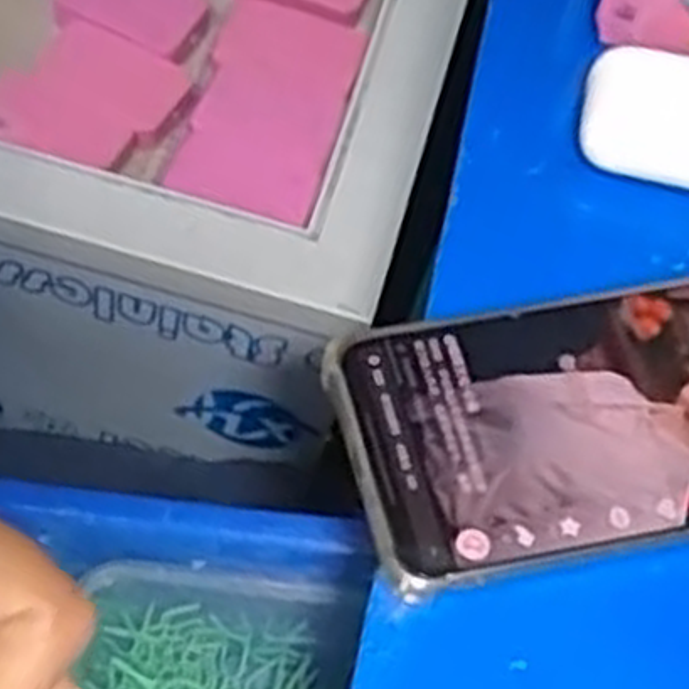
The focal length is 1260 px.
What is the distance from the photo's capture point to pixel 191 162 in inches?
24.32

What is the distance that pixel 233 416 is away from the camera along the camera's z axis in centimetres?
64.0

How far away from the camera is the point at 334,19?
0.665m

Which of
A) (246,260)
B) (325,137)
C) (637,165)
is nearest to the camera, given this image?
(637,165)

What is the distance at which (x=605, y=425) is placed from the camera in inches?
13.69

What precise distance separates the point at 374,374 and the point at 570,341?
0.057m

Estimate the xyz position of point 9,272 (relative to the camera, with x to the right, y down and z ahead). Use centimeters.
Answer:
(-15.4, -3.4, 57.8)

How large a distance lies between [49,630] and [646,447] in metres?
0.188

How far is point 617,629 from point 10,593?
17.5 cm

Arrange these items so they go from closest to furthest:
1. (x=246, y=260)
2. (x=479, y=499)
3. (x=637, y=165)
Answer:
(x=479, y=499) < (x=637, y=165) < (x=246, y=260)

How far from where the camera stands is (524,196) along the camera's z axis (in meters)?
0.399

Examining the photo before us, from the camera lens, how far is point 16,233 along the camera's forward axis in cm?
55.1

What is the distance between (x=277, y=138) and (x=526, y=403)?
0.995 feet

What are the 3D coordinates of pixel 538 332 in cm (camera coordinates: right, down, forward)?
(5.3, -0.3, 36.3)

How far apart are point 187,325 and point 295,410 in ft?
0.249

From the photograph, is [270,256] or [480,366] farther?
[270,256]

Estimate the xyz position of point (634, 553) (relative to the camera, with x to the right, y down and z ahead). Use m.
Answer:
(0.074, 0.054, 0.333)

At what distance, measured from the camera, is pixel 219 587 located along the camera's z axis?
421mm

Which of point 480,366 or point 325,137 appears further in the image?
point 325,137

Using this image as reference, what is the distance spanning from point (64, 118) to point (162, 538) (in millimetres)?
289

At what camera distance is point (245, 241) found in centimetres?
55.2

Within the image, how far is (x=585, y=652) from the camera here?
0.324 m

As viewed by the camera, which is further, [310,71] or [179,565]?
[310,71]
